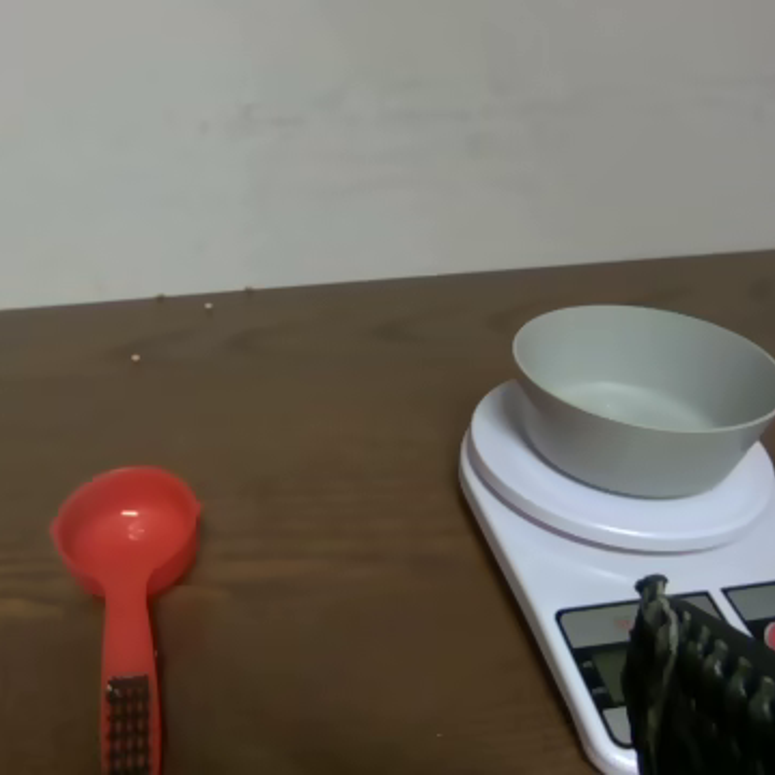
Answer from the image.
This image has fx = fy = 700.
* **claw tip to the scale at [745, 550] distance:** 11.3 inches
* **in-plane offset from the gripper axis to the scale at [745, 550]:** Right 7.7 inches, down 4.9 inches
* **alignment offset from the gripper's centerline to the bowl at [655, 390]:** Right 7.4 inches, down 3.6 inches
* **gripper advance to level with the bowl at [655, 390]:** 10.4 inches
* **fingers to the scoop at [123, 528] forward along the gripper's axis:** 8.1 inches
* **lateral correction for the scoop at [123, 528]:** Left
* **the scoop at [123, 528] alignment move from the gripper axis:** Left 3.4 inches, down 5.4 inches
